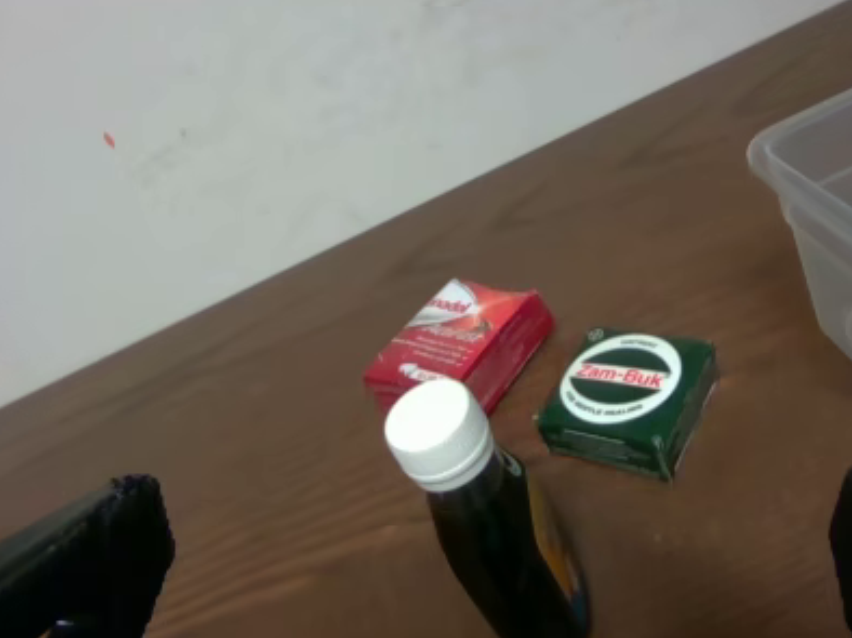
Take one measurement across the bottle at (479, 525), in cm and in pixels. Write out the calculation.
Real size ≈ 3.6 cm
Endpoints: (441, 546), (538, 494)
Size in pixels = √((538 − 441)² + (546 − 494)²) = 110 px
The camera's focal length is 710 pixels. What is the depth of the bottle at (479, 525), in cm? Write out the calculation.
Distance from the camera = focal length × real size / size in pixels = 710 × 3.6 / 110 = 23.2 cm
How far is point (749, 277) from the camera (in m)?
0.383
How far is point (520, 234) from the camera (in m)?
0.525
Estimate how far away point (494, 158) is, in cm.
64.0
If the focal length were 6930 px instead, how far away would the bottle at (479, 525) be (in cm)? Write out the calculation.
Distance from the camera = focal length × real size / size in pixels = 6930 × 3.6 / 110 = 226.8 cm
